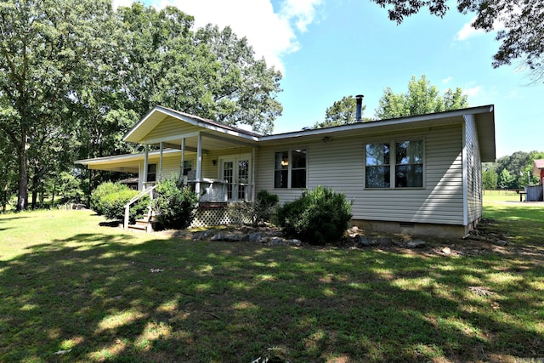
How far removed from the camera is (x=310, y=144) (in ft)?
32.9

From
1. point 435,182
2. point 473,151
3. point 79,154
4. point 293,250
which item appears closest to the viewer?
point 293,250

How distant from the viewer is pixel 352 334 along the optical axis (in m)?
2.46

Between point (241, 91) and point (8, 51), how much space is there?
53.1 feet

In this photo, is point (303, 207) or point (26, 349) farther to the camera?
point (303, 207)

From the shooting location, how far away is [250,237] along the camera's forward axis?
23.0 feet

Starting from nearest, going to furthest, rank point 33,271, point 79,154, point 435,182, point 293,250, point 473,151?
1. point 33,271
2. point 293,250
3. point 435,182
4. point 473,151
5. point 79,154

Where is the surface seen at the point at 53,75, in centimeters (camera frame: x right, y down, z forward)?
(-1289, -628, 1681)

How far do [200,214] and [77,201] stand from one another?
19.1 m

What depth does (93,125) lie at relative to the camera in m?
22.5

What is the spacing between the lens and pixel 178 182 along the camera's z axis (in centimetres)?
898

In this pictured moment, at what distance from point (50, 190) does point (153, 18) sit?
17242 millimetres

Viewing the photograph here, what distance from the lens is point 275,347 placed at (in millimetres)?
2258

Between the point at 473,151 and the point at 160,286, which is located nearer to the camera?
the point at 160,286

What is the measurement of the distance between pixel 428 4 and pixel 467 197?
4656 mm

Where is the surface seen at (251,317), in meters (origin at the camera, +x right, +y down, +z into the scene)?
(-0.20, 1.33, 2.79)

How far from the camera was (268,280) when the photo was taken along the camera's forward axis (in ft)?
12.9

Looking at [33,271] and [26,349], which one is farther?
[33,271]

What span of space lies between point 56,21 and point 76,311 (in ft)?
69.4

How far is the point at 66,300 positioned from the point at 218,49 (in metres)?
28.4

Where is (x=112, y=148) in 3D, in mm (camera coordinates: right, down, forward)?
(-13137, -2732, 23438)

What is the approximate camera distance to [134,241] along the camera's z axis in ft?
22.9

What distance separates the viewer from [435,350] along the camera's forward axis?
2.22 metres
